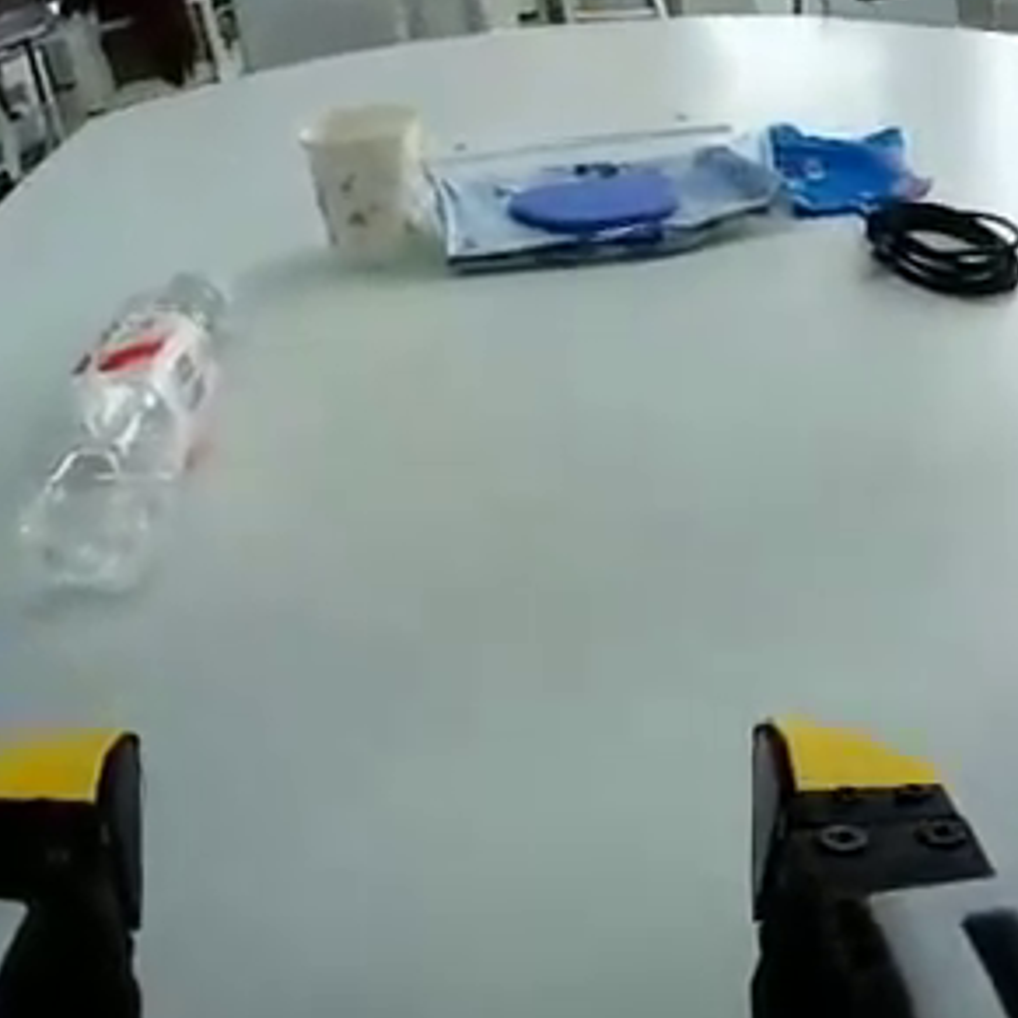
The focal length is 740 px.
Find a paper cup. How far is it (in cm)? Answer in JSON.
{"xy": [362, 176], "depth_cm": 38.2}
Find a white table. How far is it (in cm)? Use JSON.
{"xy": [495, 596], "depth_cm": 23.3}
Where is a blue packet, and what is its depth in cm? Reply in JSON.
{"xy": [837, 162], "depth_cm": 45.3}
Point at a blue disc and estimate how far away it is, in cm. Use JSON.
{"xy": [592, 201], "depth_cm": 44.0}
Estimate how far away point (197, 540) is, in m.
0.269
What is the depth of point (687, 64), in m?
0.774
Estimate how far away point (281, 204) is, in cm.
53.8
